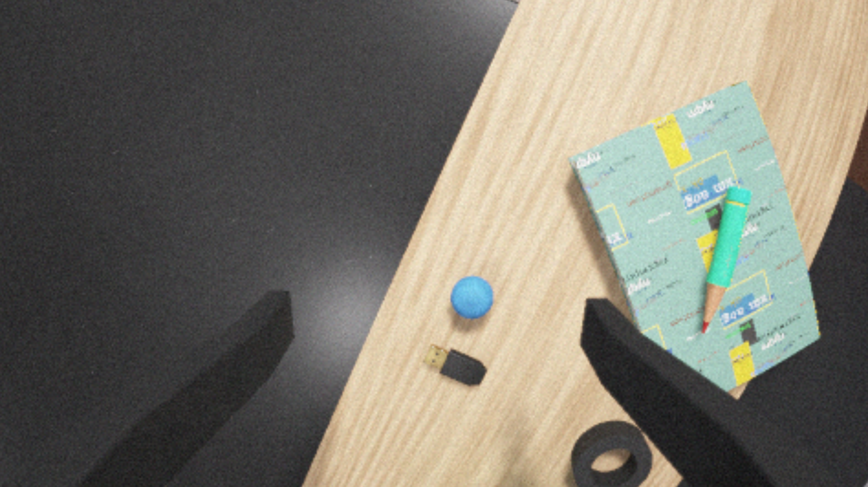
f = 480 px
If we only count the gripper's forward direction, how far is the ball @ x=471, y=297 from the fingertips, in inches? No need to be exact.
Roughly 4 in.

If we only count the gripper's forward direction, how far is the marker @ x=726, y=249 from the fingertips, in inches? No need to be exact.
Roughly 3 in.

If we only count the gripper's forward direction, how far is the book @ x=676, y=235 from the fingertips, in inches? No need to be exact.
Roughly 3 in.

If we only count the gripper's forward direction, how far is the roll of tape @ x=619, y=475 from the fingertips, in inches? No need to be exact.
Roughly 3 in.

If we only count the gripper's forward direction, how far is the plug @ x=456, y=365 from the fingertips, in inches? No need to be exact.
Roughly 4 in.

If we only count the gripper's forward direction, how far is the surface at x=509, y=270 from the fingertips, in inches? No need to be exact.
Roughly 4 in.

